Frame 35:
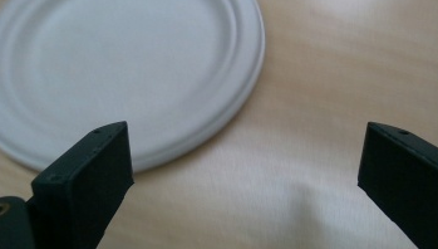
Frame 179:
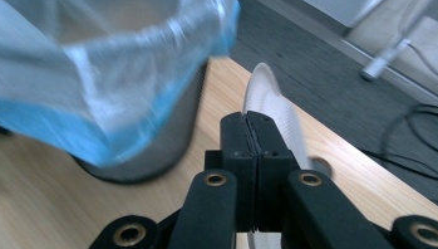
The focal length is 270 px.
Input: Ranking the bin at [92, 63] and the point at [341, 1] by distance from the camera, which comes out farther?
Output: The point at [341, 1]
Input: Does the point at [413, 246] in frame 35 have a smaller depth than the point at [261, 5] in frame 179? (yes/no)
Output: Yes
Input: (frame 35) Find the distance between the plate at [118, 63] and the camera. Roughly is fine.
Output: 171 millimeters
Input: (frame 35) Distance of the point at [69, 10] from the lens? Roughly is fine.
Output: 191 millimeters
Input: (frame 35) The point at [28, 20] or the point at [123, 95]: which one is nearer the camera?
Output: The point at [123, 95]
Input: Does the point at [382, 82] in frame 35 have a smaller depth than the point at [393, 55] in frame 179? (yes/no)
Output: Yes
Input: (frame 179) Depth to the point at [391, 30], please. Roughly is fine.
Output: 1714 millimeters
